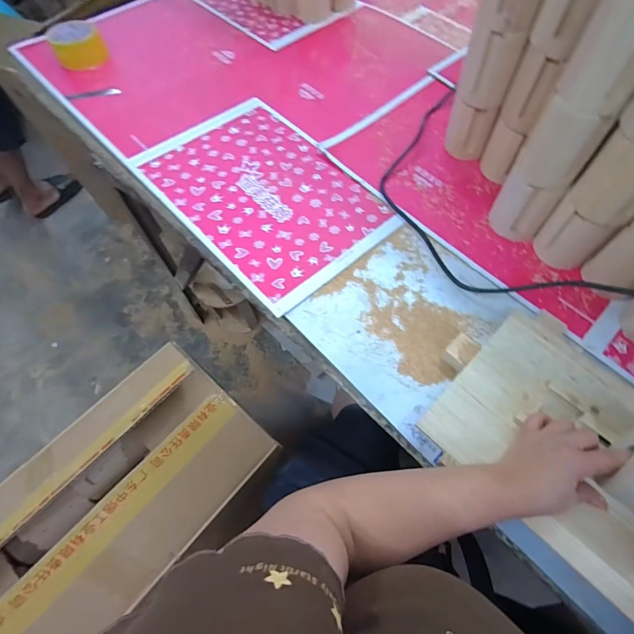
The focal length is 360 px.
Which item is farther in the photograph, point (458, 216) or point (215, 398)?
point (458, 216)

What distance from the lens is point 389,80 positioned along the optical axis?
2.406ft

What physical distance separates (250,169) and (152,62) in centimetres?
40.5

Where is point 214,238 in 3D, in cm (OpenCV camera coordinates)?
(-15.1, -11.8, 55.8)

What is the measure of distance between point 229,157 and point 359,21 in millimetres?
504

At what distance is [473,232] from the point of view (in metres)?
0.550

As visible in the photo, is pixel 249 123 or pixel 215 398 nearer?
pixel 215 398

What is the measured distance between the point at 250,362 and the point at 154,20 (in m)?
0.913

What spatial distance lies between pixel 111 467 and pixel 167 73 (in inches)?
30.30

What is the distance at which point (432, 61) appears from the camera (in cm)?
75.2

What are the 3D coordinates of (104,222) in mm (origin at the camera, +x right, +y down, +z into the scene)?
(-850, -379, 1538)

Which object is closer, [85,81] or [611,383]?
[611,383]

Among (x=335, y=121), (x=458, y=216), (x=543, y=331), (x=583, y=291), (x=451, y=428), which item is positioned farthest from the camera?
(x=335, y=121)

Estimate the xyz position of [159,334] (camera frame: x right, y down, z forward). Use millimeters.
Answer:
(-537, 65, 1284)

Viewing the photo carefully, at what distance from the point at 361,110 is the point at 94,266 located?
119.7 centimetres

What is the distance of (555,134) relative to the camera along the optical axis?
1.321 ft

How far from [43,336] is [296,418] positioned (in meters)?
0.937

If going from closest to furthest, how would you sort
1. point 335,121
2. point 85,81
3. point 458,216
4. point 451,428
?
point 451,428, point 458,216, point 335,121, point 85,81

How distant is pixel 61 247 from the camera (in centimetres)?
150.2

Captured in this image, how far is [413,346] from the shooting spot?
0.463 m

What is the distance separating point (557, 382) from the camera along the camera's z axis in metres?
0.396

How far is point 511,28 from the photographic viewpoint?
44.3 centimetres

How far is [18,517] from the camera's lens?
0.448 meters
